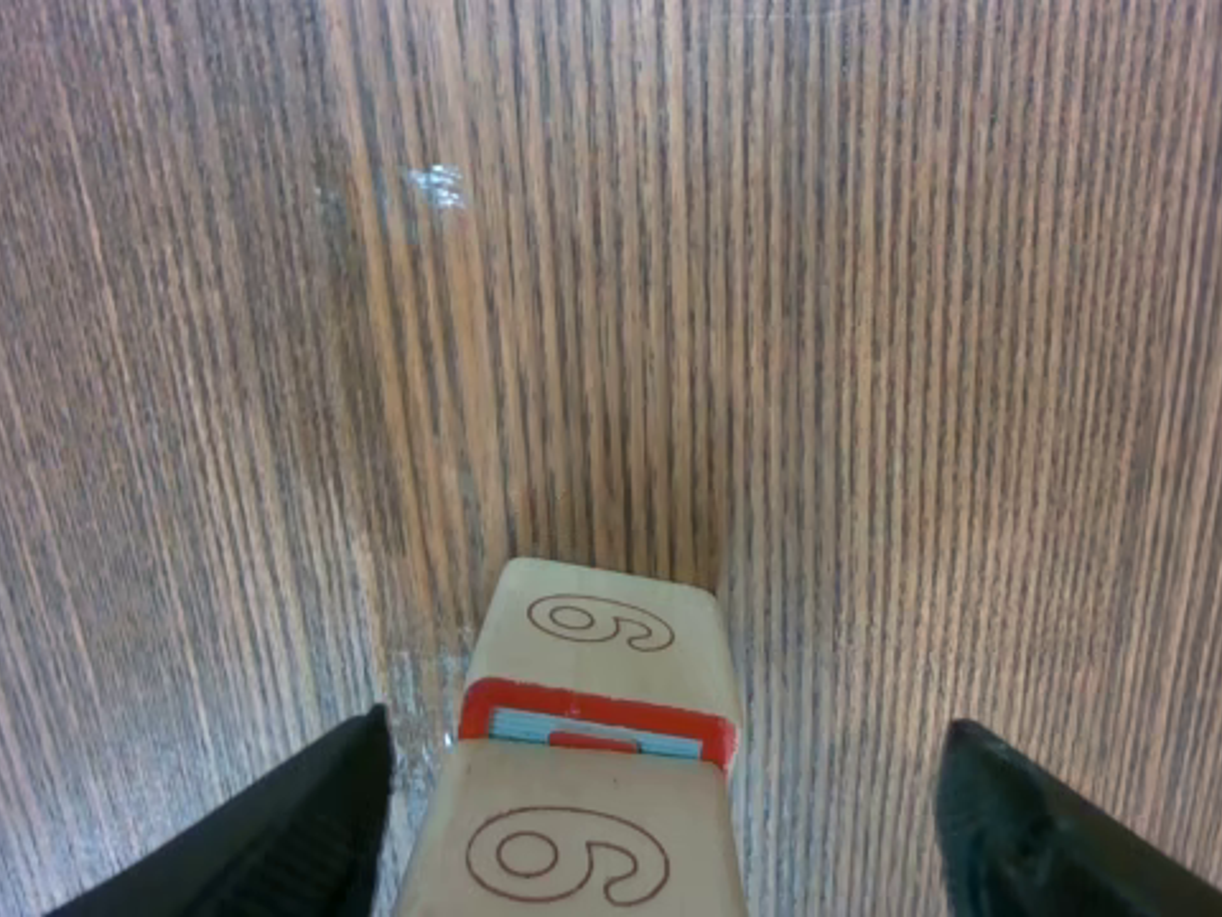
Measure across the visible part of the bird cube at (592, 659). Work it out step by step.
Real size ≈ 2.9 cm
Opposite edges: (477, 645), (734, 678)
Size in pixels = √((734 − 477)² + (678 − 645)²) = 259 px
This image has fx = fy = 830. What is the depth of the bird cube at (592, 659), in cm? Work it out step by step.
Depth = focal length × real size / size in pixels = 830 × 2.9 / 259 = 9.3 cm
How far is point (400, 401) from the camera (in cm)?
10.5
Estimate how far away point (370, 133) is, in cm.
9.5
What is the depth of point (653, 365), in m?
0.10
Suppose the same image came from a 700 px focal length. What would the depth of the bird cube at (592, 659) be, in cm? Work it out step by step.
Depth = focal length × real size / size in pixels = 700 × 2.9 / 259 = 7.8 cm
